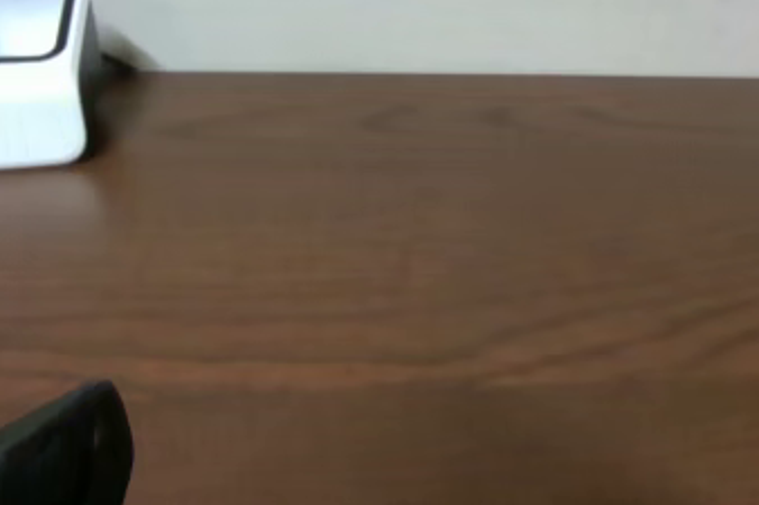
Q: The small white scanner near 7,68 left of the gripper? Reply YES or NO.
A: YES
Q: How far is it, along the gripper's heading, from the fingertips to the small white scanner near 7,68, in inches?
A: 13.4
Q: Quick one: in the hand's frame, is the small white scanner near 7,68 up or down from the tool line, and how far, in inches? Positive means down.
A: 1.8
